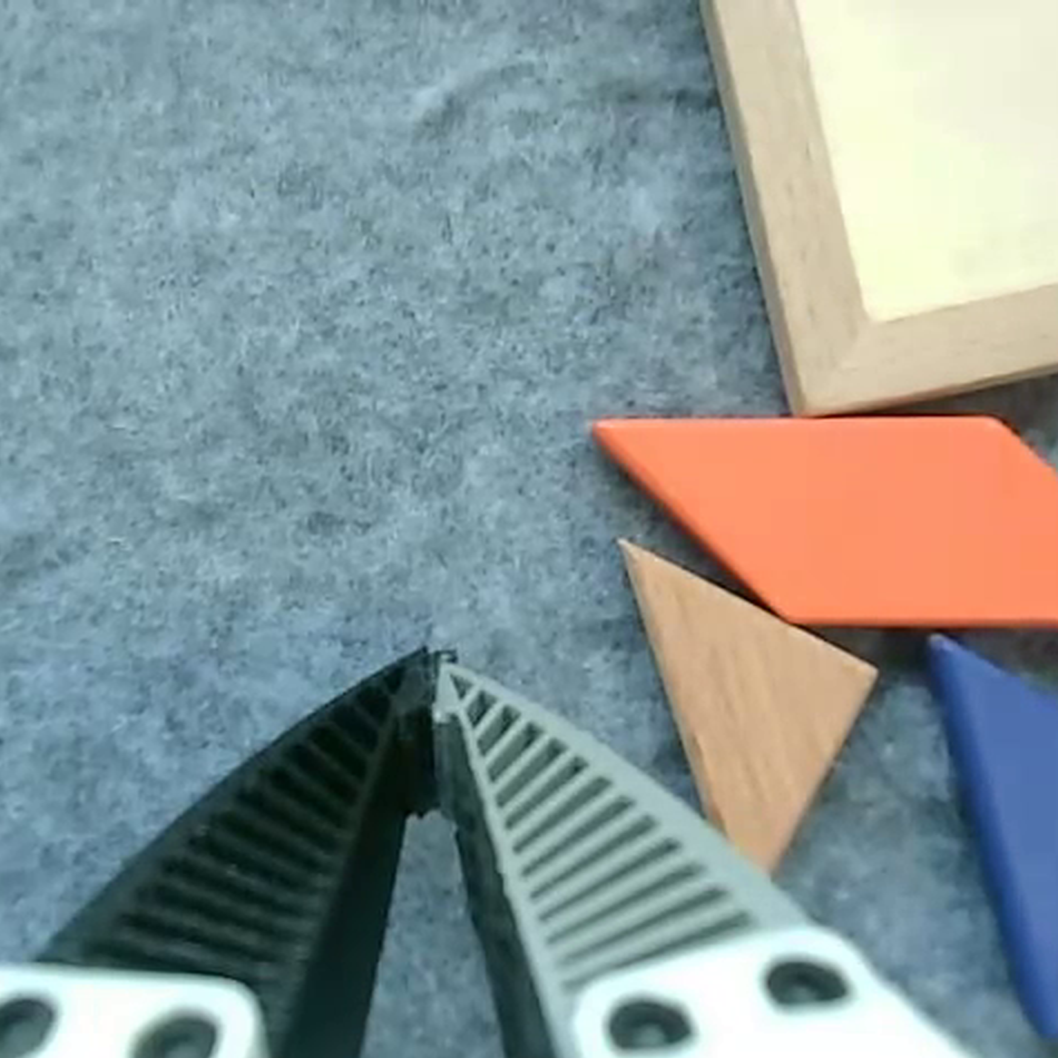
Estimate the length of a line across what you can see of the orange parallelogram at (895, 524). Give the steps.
Physical span ≈ 2.5 cm
Endpoints: (895, 624), (897, 417)
Span in pixels = √((897 - 895)² + (624 - 417)²) = 207 px
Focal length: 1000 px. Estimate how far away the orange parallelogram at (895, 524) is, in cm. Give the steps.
Distance = focal length · physical span / span in pixels = 1000 · 2.5 / 207 = 12.1 cm
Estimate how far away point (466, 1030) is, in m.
0.132
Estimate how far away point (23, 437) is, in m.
0.143
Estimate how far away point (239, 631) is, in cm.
13.8
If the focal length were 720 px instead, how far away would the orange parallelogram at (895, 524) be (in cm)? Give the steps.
Distance = focal length · physical span / span in pixels = 720 · 2.5 / 207 = 8.7 cm
